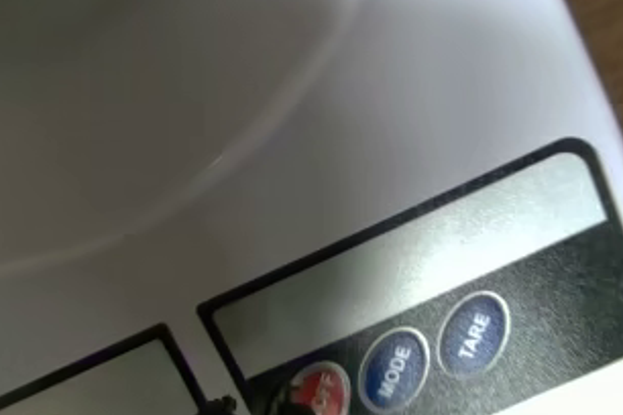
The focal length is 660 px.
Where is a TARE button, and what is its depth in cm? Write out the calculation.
Location: (473, 332)
Edges: (453, 375), (494, 293)
Span in the image = sqrt((494 - 453)**2 + (375 - 293)**2) = 92 px
Physical span ~ 1.5 cm
Depth = focal length * physical span / span in the image = 660 * 1.5 / 92 = 10.8 cm
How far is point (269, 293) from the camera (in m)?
0.108
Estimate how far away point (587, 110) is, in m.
0.104
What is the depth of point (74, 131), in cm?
9.7
